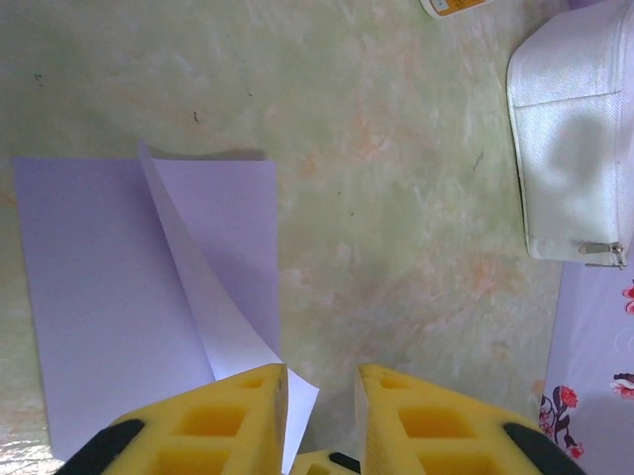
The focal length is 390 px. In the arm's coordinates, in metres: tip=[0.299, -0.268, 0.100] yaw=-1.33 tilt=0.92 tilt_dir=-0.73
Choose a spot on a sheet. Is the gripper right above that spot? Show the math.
Sheet: pixel (100, 277)
Going straight down, the gripper lands at: (163, 303)
Offset right in the image ≈ -0.023 m
Offset up in the image ≈ 0.013 m
Image right, in the arm's axes = (cos(yaw), sin(yaw)) = (cos(-1.33), sin(-1.33)) = (0.238, -0.971)
Image up, in the arm's axes = (-sin(yaw), cos(yaw)) = (0.971, 0.238)
Move = offset right · image right + offset up · image up = -0.023 · (0.238, -0.971) + 0.013 · (0.971, 0.238) = (0.007, 0.025) m
Target = tip + move = (0.299, -0.268) + (0.007, 0.025) = (0.306, -0.243) m
Distance to move = √(0.007² + 0.025²) = 0.026 m
Lined up (within 0.02 m)? 0.026 ≥ 0.02, so no
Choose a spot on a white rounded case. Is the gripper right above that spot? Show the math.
White rounded case: pixel (575, 148)
Going straight down, the gripper lands at: (163, 303)
Offset right in the image ≈ 0.376 m
Offset up in the image ≈ 0.105 m
Image right, in the arm's axes = (cos(yaw), sin(yaw)) = (cos(-1.33), sin(-1.33)) = (0.238, -0.971)
Image up, in the arm's axes = (-sin(yaw), cos(yaw)) = (0.971, 0.238)
Move = offset right · image right + offset up · image up = 0.376 · (0.238, -0.971) + 0.105 · (0.971, 0.238) = (0.191, -0.340) m
Target = tip + move = (0.299, -0.268) + (0.191, -0.340) = (0.490, -0.608) m
Distance to move = √(0.191² + (-0.340)²) = 0.390 m
Lined up (within 0.02 m)? 0.390 ≥ 0.02, so no
